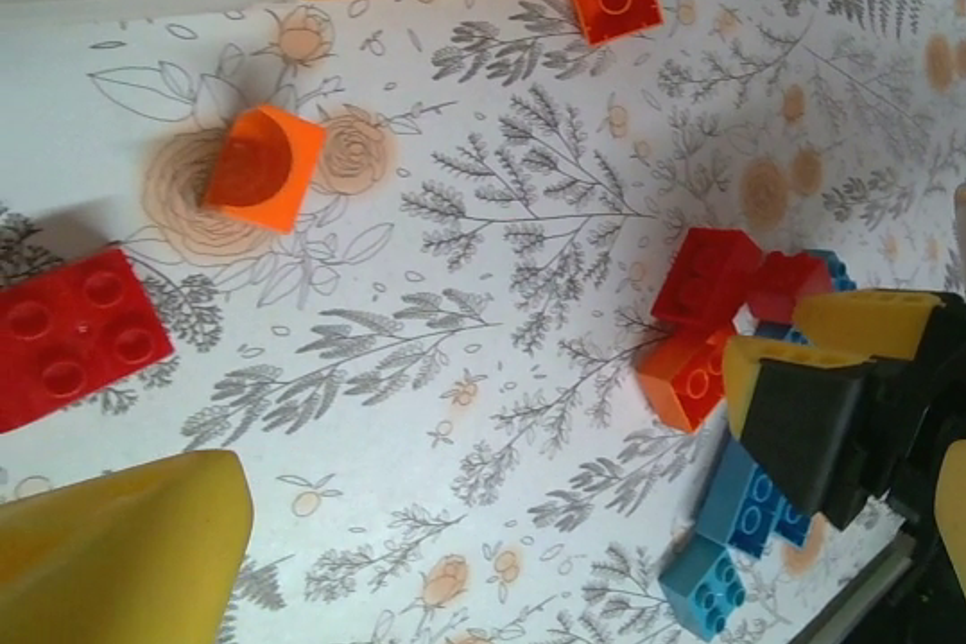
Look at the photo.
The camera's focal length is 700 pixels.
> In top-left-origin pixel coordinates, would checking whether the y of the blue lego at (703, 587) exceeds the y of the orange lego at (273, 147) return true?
yes
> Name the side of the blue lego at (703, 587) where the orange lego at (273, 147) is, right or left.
left
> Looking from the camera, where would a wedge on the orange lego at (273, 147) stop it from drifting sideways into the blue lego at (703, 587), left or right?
right
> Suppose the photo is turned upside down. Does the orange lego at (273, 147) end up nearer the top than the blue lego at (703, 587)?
no
